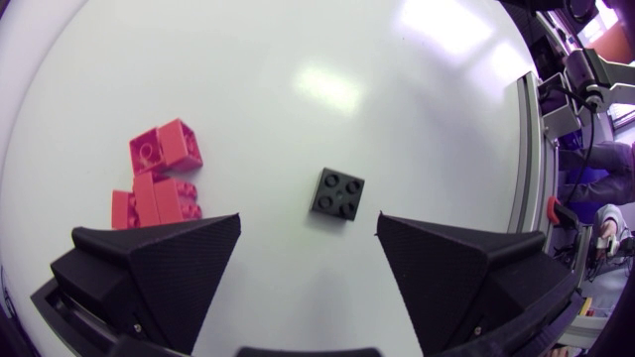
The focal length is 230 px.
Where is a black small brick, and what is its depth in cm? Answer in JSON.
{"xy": [338, 193], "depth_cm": 15.3}
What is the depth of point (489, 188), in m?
0.186
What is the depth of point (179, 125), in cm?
14.1
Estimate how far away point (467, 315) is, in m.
0.039
